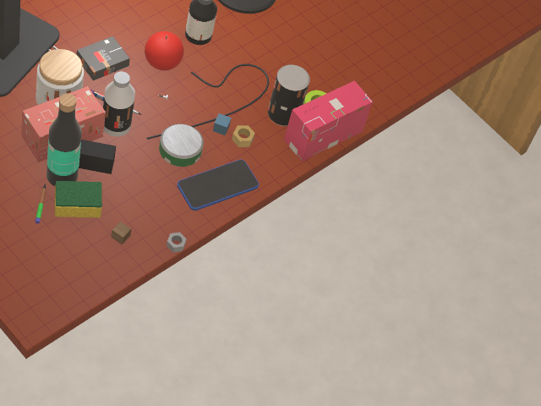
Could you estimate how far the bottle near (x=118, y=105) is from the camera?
Roughly 2.66 m from the viewpoint.

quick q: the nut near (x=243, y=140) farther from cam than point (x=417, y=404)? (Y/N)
N

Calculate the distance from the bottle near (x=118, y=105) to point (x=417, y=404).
Around 1.11 m, point to point.

